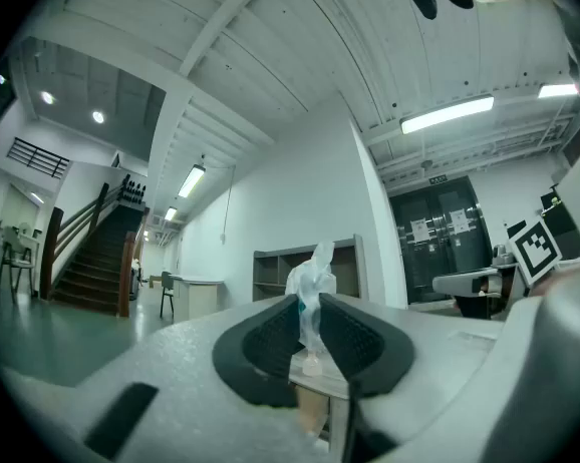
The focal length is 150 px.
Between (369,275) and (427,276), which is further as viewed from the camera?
(427,276)

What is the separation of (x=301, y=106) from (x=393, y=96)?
1076 millimetres

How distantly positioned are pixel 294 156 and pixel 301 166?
18.9 cm

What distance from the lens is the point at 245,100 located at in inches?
51.03

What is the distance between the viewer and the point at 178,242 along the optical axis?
15.095 feet

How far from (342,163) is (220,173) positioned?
7.745ft

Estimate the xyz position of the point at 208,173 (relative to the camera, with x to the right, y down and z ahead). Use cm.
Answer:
(-153.6, -105.1, 254.1)

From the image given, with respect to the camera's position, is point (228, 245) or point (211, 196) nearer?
point (228, 245)

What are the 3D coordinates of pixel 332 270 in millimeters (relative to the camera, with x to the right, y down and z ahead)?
(267, 248, 921)

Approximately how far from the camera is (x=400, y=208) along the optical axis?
9.102 ft

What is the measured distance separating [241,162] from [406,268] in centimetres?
368.8

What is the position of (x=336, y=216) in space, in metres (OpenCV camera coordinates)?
(0.312, -0.096, 0.974)

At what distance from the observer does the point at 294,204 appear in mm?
1263

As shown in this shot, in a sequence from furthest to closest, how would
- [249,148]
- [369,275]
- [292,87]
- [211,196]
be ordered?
1. [211,196]
2. [249,148]
3. [292,87]
4. [369,275]

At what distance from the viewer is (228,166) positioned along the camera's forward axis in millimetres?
2402

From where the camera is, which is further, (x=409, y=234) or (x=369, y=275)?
(x=409, y=234)

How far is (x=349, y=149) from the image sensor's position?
0.993 m

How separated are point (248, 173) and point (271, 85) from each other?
1132 millimetres

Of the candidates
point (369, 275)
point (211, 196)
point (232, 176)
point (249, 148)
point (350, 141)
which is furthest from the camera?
point (211, 196)

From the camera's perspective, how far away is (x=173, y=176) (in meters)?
2.506

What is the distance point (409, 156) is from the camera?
1771 millimetres

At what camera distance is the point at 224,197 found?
92.88 inches

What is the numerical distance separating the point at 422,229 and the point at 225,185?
3.893 meters
